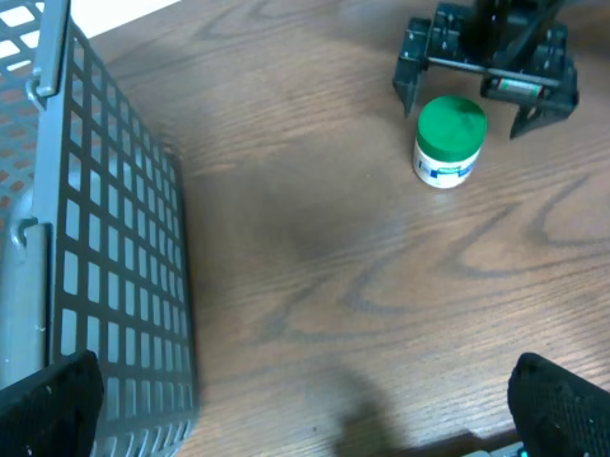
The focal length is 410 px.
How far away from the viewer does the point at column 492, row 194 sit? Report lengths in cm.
The point at column 492, row 194 lies at roughly 46.0 cm from the camera.
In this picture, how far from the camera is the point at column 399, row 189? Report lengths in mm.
Measured from the camera, the point at column 399, row 189 is 482 mm away.
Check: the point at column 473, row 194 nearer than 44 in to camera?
Yes.
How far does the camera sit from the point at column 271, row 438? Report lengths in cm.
From the viewpoint of this photo, the point at column 271, row 438 is 41.0 cm away.
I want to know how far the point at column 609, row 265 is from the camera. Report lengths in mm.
The depth of the point at column 609, row 265 is 410 mm.
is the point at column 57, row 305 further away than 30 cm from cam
No.
